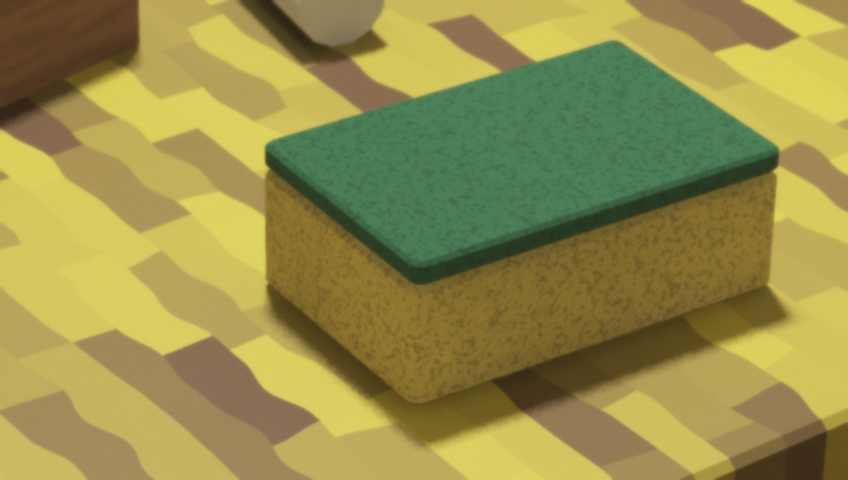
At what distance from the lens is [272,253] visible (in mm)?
798

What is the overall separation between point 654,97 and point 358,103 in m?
0.101

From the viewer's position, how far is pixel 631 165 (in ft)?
2.565

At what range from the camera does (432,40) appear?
35.96 inches

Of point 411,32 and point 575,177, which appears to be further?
point 411,32

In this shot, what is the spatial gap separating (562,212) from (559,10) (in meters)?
0.175

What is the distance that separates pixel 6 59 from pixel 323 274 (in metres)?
0.134

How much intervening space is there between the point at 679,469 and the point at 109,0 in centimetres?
22.8

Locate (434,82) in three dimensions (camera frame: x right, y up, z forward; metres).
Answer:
(0.003, 0.040, 0.893)

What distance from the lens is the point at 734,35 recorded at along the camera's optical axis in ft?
3.014

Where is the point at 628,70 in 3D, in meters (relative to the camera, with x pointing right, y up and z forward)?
(0.047, 0.039, 0.821)

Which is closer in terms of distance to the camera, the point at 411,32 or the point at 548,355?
the point at 548,355

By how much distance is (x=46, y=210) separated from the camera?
834 mm

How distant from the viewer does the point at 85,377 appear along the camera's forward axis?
0.772 m

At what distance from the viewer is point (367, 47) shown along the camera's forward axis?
2.983 ft

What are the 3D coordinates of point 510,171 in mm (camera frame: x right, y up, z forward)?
(19, 15, 778)

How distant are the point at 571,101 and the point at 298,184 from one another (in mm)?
71

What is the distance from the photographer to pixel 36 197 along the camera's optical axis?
84.0cm

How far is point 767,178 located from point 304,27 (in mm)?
158

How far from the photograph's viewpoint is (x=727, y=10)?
3.055ft
